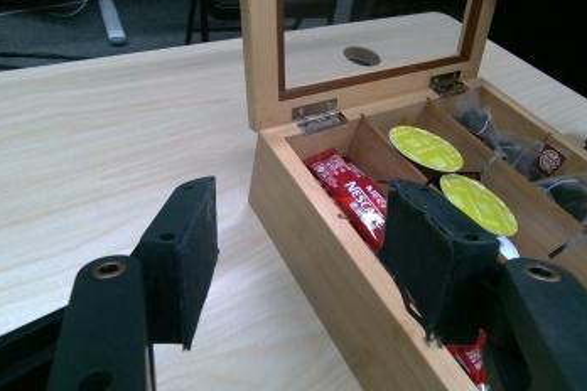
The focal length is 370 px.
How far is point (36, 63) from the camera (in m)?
1.379
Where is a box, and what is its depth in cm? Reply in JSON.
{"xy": [397, 93], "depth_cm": 28.8}
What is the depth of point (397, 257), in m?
0.096
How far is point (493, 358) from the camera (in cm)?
6.8
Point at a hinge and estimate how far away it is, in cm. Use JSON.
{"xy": [317, 117], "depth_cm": 25.7}
